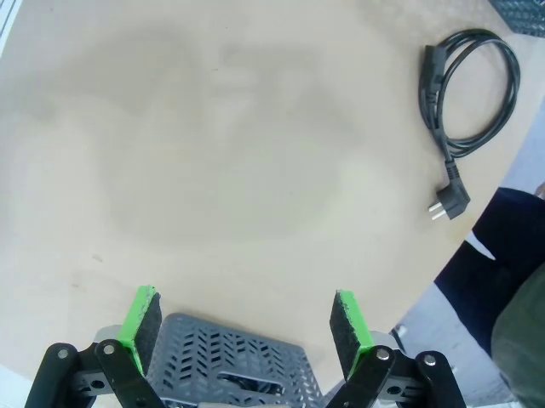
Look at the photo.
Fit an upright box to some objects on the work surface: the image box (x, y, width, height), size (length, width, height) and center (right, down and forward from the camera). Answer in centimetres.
black power cable: [418, 29, 102, 190], [19.7, 16.5, 3.4], [23.3, -9.6, 27.9] cm

